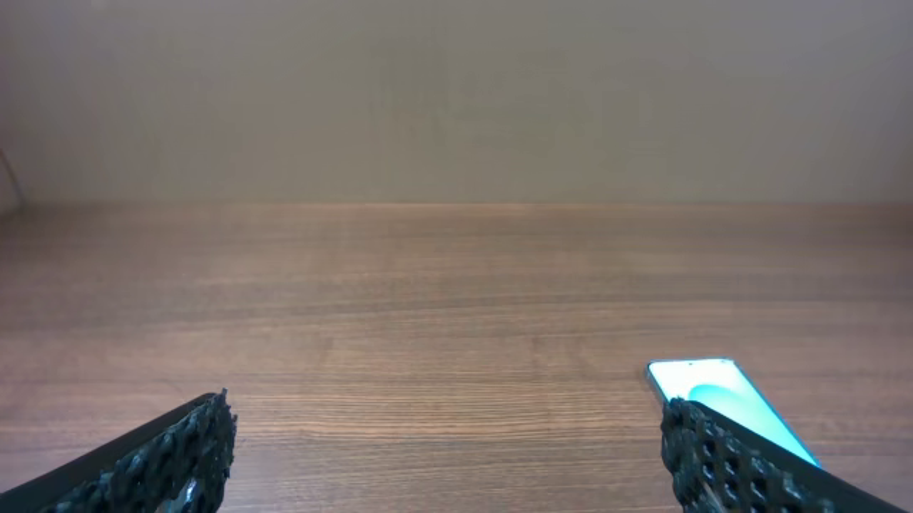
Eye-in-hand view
Question: What side-to-side motion aligns the claw with the phone @ (708, 382) in cm? Tell me briefly.
Answer: Something like 18 centimetres to the right.

Question: If the end effector travels 9 centimetres straight along where it's pointed, does it stop short of the phone @ (708, 382)? Return a boolean.
Answer: True

